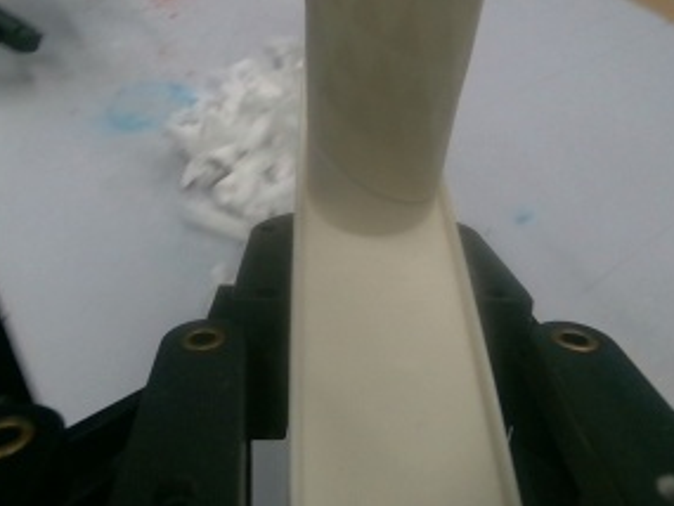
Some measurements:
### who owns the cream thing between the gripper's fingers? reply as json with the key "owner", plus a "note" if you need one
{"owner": null, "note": "can't tell who owns it from the photo"}

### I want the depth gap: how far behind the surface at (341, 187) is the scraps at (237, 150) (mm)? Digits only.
177

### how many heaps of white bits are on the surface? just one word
one

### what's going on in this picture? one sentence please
a black gripper is holding a cream-coloured piece with a flat, raised-edge part and a rounded upright part, over a pale surface with a heap of white bits and some blue marks on it.

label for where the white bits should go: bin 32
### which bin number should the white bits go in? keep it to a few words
bin 32

